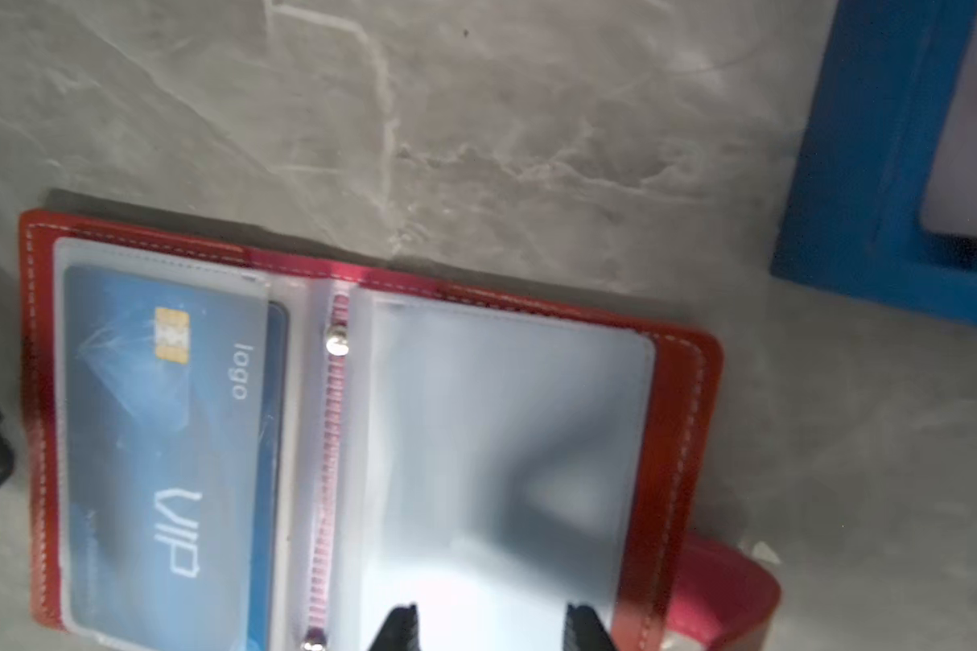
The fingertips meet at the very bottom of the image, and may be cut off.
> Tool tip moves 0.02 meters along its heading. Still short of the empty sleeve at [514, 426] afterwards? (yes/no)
Yes.
